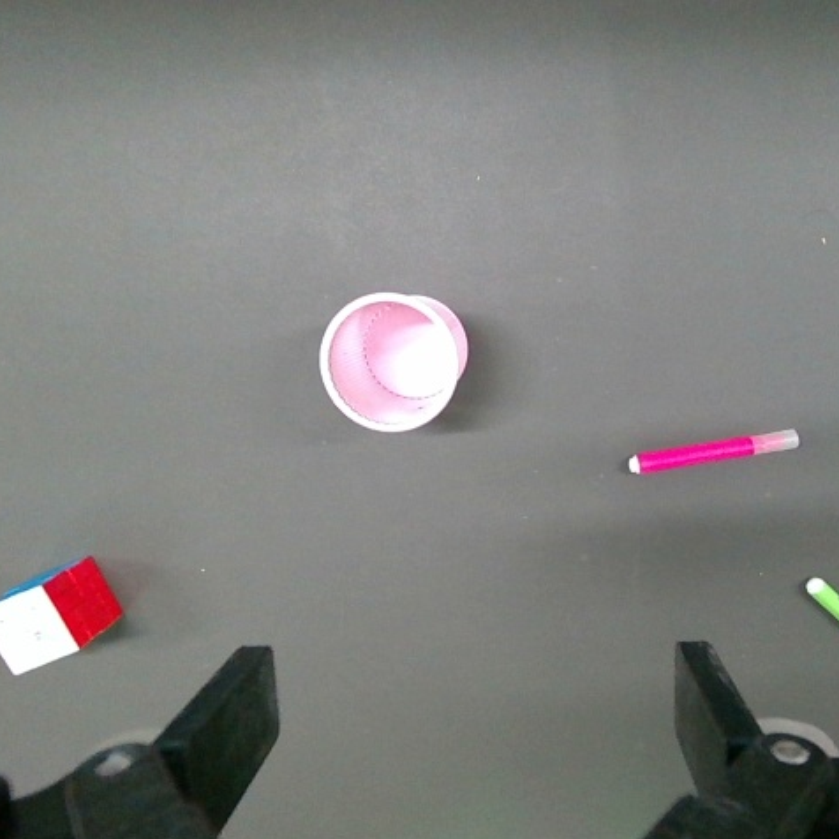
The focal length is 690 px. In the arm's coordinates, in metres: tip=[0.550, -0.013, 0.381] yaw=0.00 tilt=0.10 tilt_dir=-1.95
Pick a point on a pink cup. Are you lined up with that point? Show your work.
Pink cup: pixel (393, 363)
Going straight down, the gripper lands at: (526, 422)
Gap right in the image ≈ -0.103 m
Gap up in the image ≈ 0.049 m
Image right, in the arm's axes = (cos(yaw), sin(yaw)) = (cos(0.00), sin(0.00)) = (1.000, 0.000)
Image up, in the arm's axes = (-sin(yaw), cos(yaw)) = (0.000, 1.000)
Move = gap right · image right + gap up · image up = -0.103 · (1.000, 0.000) + 0.049 · (0.000, 1.000) = (-0.103, 0.049) m
Target = tip + move = (0.550, -0.013) + (-0.103, 0.049) = (0.447, 0.036) m
Distance to move = √((-0.103)² + 0.049²) = 0.114 m
Lined up (within 0.02 m)? 0.114 ≥ 0.02, so no
